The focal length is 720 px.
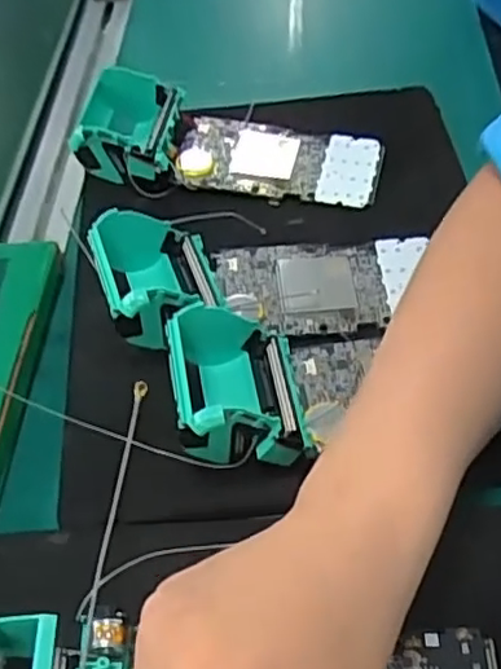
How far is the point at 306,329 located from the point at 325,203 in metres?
0.110

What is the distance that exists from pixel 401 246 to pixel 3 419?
0.238 meters

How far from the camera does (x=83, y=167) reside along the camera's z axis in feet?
1.649

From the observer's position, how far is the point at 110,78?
52.4 cm

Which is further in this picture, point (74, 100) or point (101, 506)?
point (74, 100)

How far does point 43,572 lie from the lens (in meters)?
0.311

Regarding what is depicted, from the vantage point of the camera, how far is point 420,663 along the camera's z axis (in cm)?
26.0

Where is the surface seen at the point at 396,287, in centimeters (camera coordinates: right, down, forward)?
(8.2, -2.4, 41.5)

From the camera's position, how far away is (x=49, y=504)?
338mm

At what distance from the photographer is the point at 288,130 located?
1.699 ft

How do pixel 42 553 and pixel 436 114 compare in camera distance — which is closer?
pixel 42 553

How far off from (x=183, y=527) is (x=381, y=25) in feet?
2.835

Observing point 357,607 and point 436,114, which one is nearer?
point 357,607

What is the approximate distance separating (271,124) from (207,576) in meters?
0.371

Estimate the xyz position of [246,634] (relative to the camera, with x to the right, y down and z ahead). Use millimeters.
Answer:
(-2, 84, 193)

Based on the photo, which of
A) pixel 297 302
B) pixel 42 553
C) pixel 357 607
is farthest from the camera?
pixel 297 302

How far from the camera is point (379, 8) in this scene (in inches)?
39.66

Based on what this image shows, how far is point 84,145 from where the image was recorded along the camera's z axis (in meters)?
0.489

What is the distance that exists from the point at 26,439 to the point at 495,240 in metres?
0.235

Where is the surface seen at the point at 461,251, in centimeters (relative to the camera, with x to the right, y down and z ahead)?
(8.4, -3.1, 29.6)

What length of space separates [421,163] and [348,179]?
0.182 ft

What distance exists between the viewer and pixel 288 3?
93.4 cm

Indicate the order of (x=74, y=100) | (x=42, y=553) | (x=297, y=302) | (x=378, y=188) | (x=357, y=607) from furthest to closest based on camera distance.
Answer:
(x=74, y=100) > (x=378, y=188) > (x=297, y=302) > (x=42, y=553) > (x=357, y=607)
